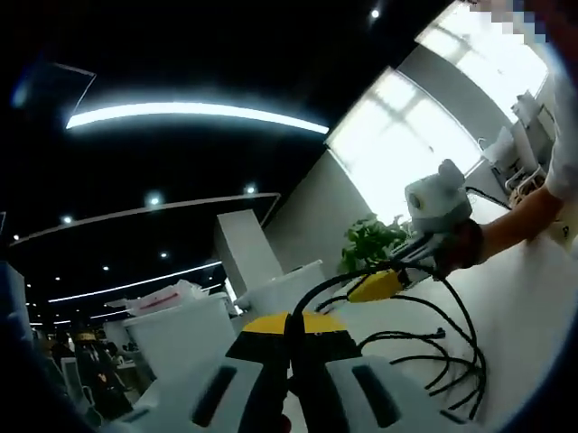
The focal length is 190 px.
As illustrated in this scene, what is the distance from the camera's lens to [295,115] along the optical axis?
7.977 ft

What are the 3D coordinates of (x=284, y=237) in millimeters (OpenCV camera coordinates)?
(-242, 405, 4285)

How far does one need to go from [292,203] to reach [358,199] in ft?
5.163

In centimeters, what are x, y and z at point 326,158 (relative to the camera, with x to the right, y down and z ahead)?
(52.4, -104.6, 310.1)

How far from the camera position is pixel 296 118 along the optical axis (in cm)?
215.4

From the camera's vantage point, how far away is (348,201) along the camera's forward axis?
9.515 ft

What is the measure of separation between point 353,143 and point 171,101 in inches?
97.69

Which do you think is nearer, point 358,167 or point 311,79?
point 311,79

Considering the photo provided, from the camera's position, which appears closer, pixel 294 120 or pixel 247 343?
pixel 247 343

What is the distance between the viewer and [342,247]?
10.202 ft

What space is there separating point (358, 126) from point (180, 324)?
118.64 inches

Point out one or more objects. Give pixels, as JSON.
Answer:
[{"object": "glossy white tabletop", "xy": [533, 298]}]

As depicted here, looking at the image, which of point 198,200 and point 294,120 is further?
point 198,200

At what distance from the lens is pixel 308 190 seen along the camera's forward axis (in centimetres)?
354.6

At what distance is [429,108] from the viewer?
168.2cm

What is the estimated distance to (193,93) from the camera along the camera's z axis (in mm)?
1494

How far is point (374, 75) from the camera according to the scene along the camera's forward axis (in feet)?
6.788

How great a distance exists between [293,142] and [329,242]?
1811 mm
